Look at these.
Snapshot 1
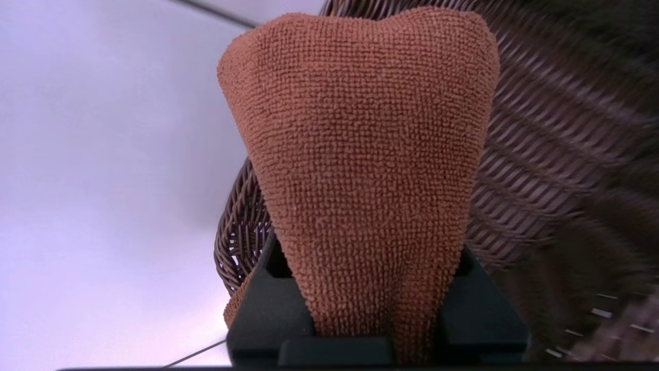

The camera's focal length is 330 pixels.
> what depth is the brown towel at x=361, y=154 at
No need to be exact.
0.06 meters.
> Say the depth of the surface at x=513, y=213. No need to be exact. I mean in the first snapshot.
0.21 meters.
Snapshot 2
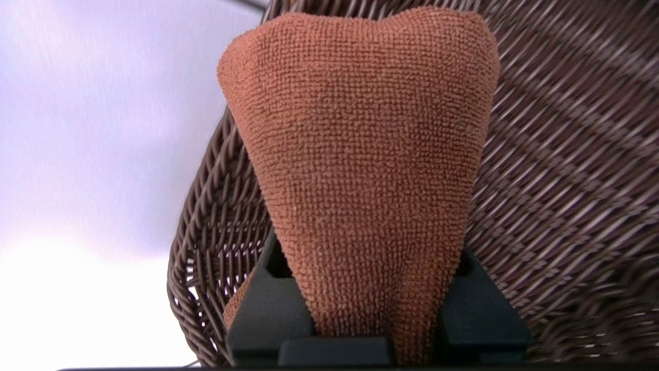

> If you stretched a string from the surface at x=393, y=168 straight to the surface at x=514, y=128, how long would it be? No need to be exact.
0.12 meters.
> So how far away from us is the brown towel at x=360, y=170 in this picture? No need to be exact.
0.06 meters.
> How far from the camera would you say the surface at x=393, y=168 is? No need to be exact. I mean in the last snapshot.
0.07 meters.
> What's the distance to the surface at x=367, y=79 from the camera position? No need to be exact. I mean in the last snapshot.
0.06 meters.
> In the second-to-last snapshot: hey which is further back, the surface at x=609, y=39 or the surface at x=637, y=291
The surface at x=609, y=39.
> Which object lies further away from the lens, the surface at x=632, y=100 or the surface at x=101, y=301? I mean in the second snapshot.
The surface at x=101, y=301.
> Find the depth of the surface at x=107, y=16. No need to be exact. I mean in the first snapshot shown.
0.17 meters.
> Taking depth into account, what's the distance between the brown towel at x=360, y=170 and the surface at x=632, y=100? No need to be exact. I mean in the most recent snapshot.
0.14 meters.
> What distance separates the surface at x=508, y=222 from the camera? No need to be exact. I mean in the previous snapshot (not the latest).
0.21 meters.
